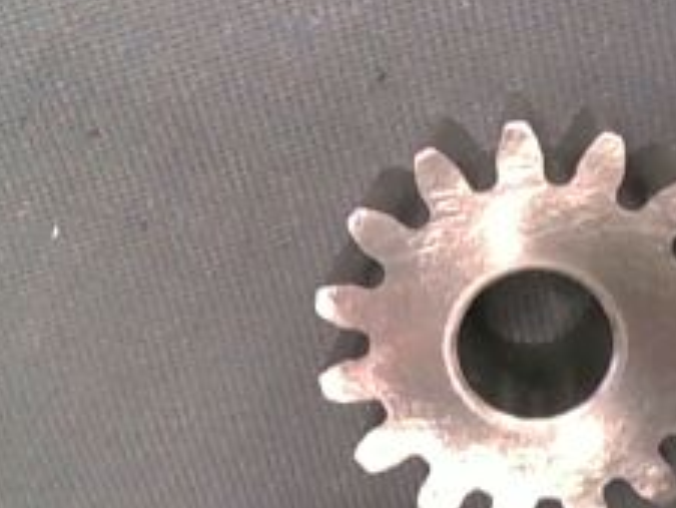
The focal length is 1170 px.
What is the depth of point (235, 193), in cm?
13.0
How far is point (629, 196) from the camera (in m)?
0.114
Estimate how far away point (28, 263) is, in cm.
13.2
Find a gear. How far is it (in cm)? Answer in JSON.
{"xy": [563, 413], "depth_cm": 11.3}
